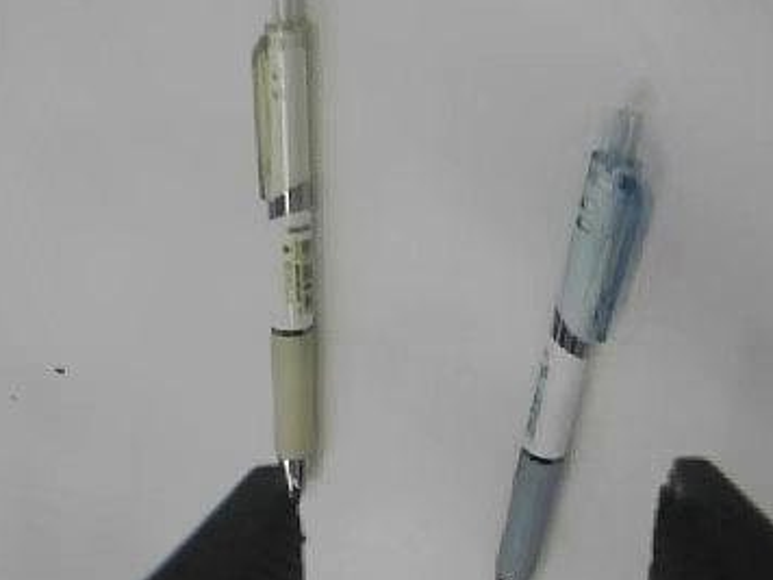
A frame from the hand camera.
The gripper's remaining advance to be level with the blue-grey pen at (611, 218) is 14.9 cm.
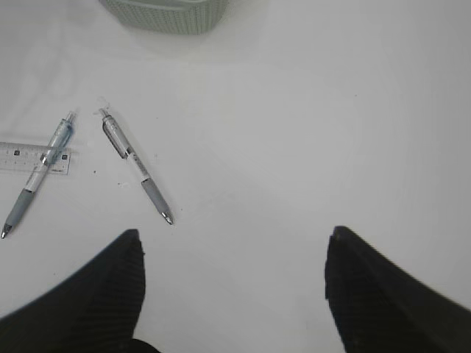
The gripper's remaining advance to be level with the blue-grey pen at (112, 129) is 28.1 cm.
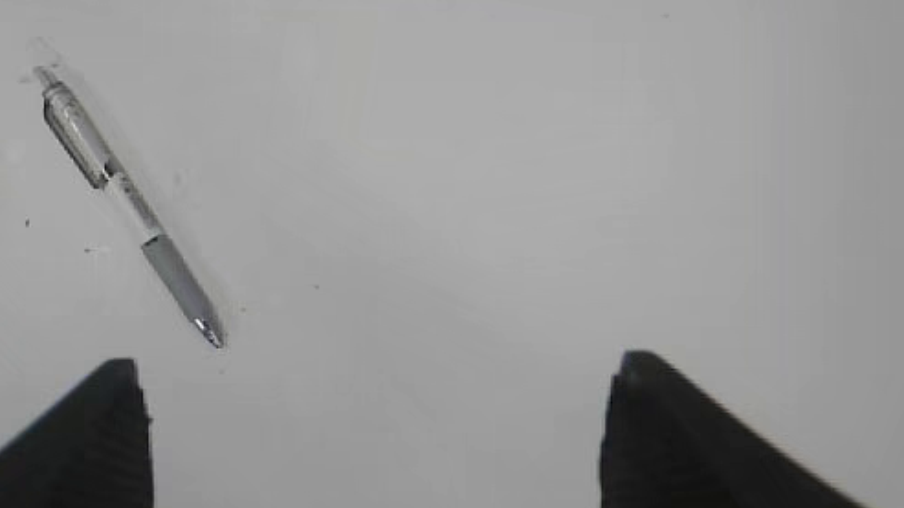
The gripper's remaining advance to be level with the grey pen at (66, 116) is 28.4 cm.
